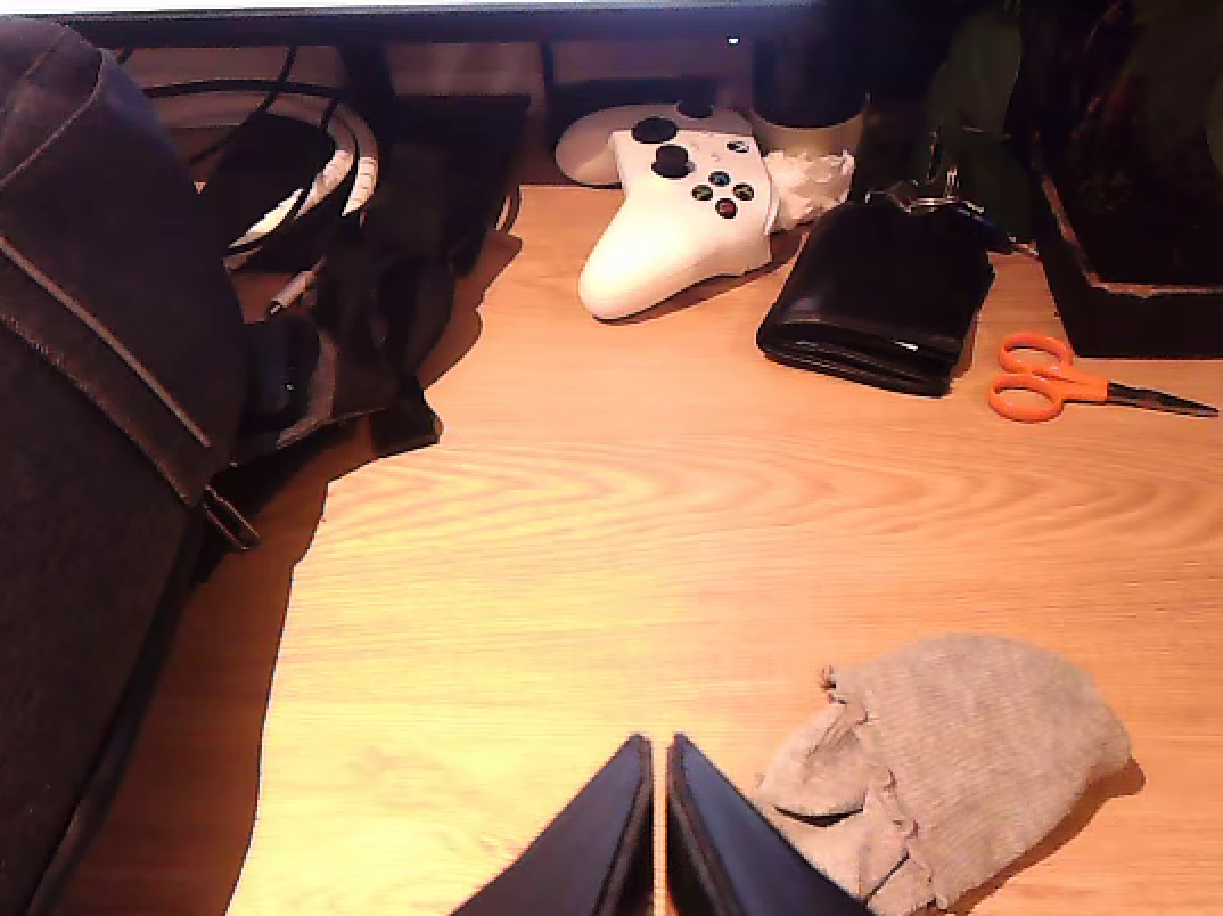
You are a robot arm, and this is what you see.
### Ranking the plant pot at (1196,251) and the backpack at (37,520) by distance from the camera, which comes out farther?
plant pot

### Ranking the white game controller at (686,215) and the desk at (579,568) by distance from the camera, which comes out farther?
white game controller

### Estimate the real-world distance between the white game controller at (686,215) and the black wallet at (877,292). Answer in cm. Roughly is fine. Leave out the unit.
10

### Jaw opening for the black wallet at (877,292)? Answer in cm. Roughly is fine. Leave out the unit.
9

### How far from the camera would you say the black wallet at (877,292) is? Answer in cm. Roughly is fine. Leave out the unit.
47

